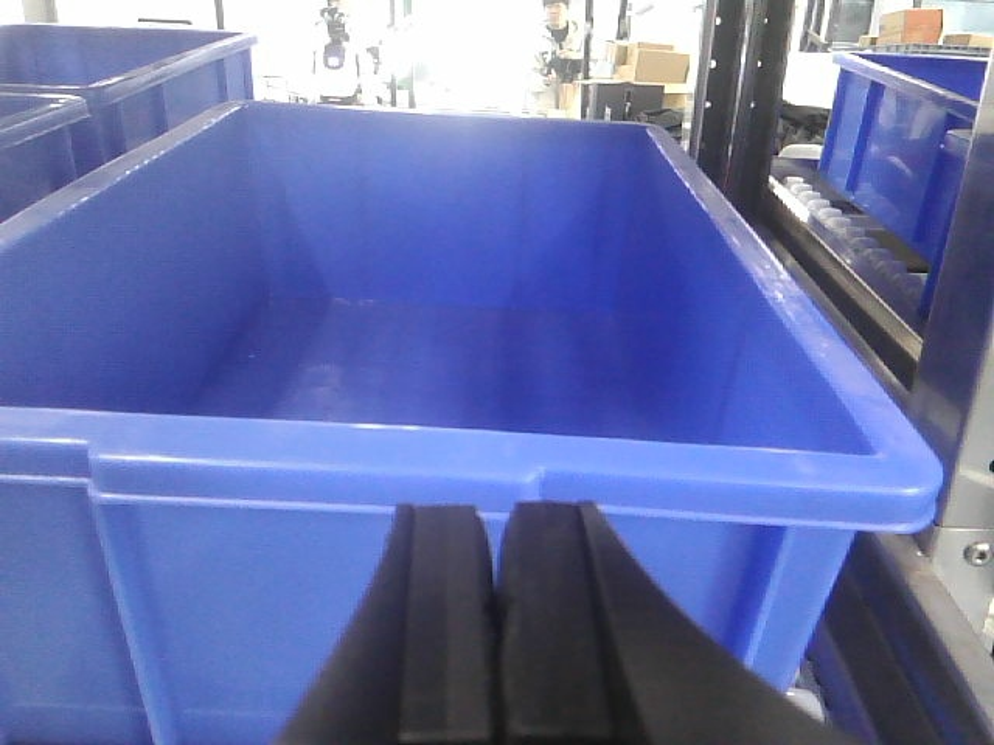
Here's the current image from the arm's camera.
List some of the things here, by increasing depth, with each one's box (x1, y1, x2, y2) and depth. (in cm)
blue plastic bin: [0, 93, 89, 220], 57.3 cm
blue plastic bin: [0, 102, 941, 745], 60.6 cm
blue plastic bin: [0, 23, 255, 172], 71.8 cm
blue plastic bin: [820, 53, 986, 269], 91.6 cm

